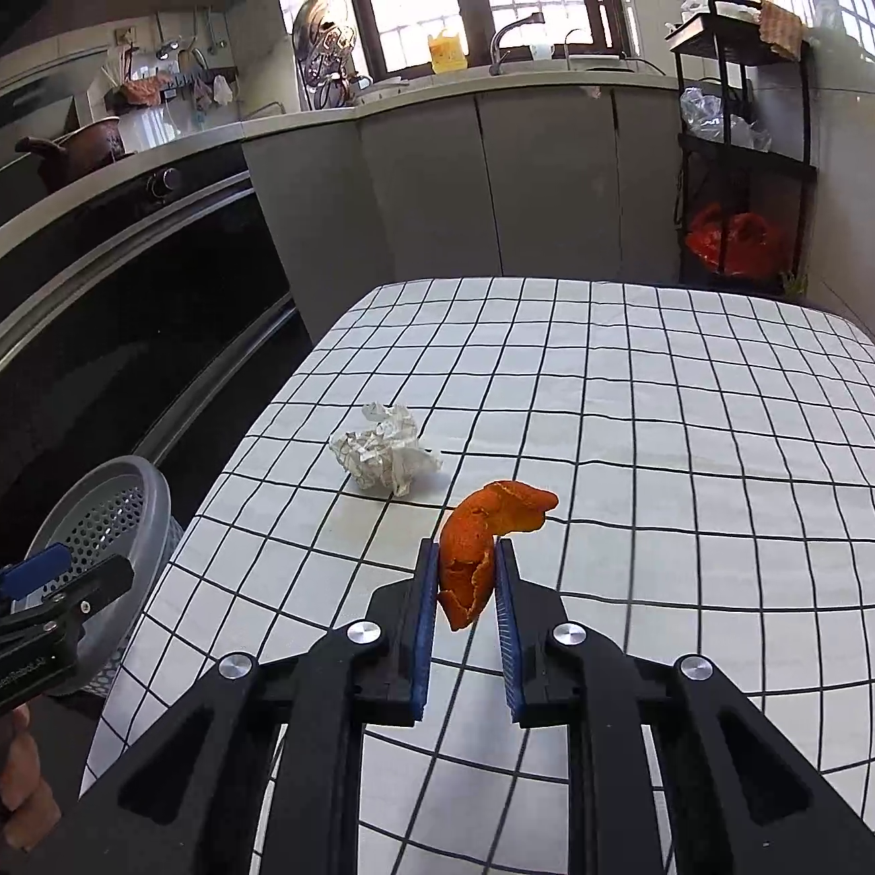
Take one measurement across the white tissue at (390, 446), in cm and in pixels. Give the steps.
Physical span ≈ 5.4 cm
Edges: (352, 475), (417, 426)
Span in pixels = √((417 − 352)² + (475 − 426)²) = 81 px
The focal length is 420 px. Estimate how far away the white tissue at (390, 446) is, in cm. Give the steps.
Depth = focal length × physical span / span in pixels = 420 × 5.4 / 81 = 28.0 cm
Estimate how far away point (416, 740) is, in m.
0.161
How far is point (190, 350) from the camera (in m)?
0.571
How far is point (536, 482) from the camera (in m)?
0.259
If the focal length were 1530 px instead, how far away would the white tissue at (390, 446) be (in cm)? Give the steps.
Depth = focal length × physical span / span in pixels = 1530 × 5.4 / 81 = 102.0 cm
